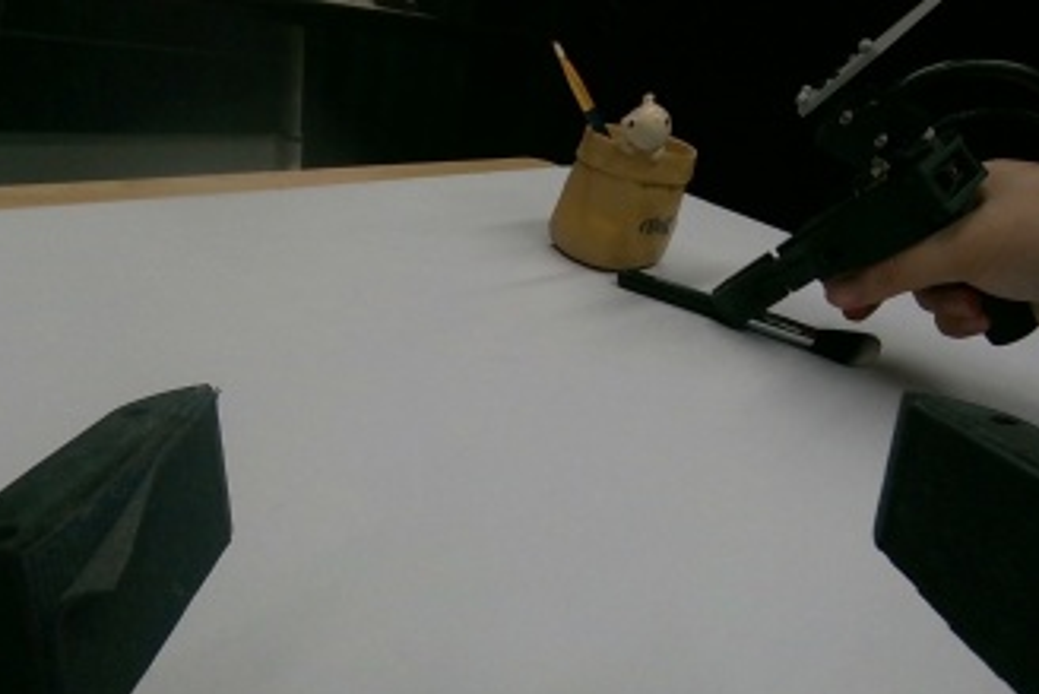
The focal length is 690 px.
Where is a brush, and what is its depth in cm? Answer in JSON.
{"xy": [847, 347], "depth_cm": 38.8}
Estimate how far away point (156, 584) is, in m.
0.07
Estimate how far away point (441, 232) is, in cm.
45.7
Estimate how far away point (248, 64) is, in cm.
170.0
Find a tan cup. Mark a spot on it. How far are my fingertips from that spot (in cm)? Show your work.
Where the fingertips would meet: pixel (541, 427), depth ≈ 11.4 cm
Tan cup: pixel (612, 217), depth ≈ 42.6 cm
Forward = object depth - fingertip depth = 42.6 - 11.4 = 31.2 cm
Right of the fingertips ≈ 7.1 cm
Down from the fingertips ≈ -10.9 cm
Distance = √(forward² + right² + down²) = √(31.2² + 7.1² + (-10.9)²) = 33.8 cm
